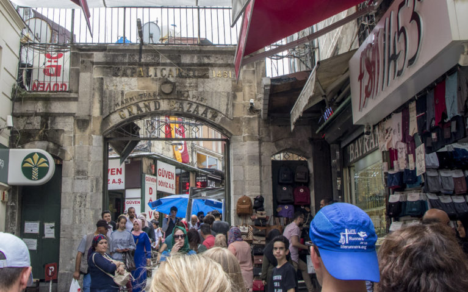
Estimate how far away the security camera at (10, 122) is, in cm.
1218.0
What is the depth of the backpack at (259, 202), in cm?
1159.4
